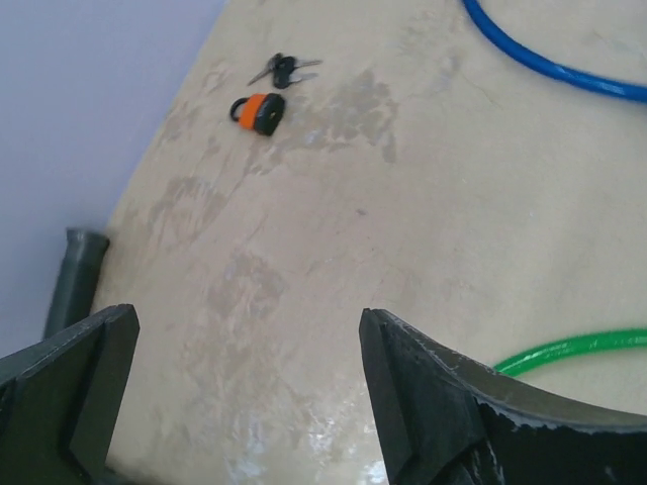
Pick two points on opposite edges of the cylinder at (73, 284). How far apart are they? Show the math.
True size ≈ 4.7 cm
Edge pixels: (56, 281), (95, 290)
Size in pixels = √((95 − 56)² + (290 − 281)²) = 40 px
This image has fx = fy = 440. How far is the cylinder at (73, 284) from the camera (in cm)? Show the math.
Depth = focal length × true size / size in pixels = 440 × 4.7 / 40 = 51.7 cm
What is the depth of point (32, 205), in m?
0.518
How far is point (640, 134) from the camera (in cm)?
31.3
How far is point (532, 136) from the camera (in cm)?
35.0
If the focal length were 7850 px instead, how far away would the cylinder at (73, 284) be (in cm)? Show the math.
Depth = focal length × true size / size in pixels = 7850 × 4.7 / 40 = 922.4 cm
